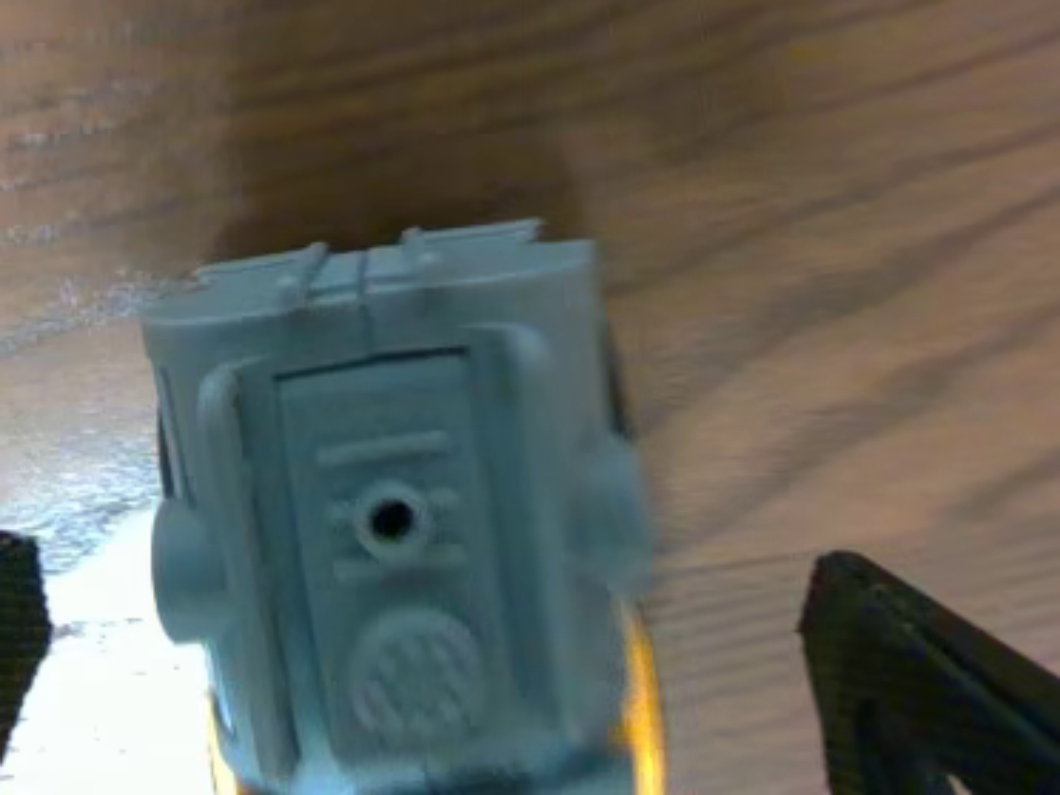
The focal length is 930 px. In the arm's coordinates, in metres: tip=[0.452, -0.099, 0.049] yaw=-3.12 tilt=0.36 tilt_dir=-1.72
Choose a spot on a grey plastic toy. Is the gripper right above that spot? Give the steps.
Grey plastic toy: pixel (403, 537)
Where the gripper would land: (414, 617)
Error right in the image ≈ -0.002 m
Error up in the image ≈ 0.013 m
Image right, in the arm's axes = (cos(yaw), sin(yaw)) = (cos(-3.12), sin(-3.12)) = (-1.000, -0.022)
Image up, in the arm's axes = (-sin(yaw), cos(yaw)) = (0.022, -1.000)
Move = error right × image right + error up × image up = -0.002 × (-1.000, -0.022) + 0.013 × (0.022, -1.000) = (0.002, -0.013) m
Target = tip + move = (0.452, -0.099) + (0.002, -0.013) = (0.454, -0.112) m
Distance to move = √(0.002² + (-0.013)²) = 0.013 m
Lined up (within 0.02 m)? 0.013 < 0.02, so yes
